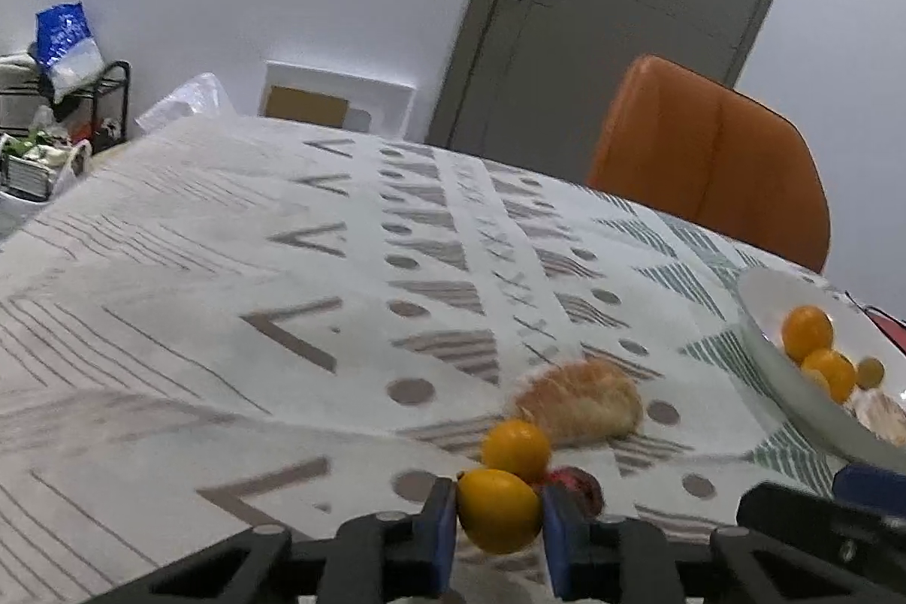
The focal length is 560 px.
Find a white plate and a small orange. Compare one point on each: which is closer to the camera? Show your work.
White plate: pixel (769, 295), depth ~ 37.9 cm
Small orange: pixel (514, 448), depth ~ 19.1 cm
Compare the depths: 19.1 < 37.9
Closer to the camera: small orange
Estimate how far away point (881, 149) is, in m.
1.002
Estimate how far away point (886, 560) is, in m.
0.107
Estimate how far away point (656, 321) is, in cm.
33.3
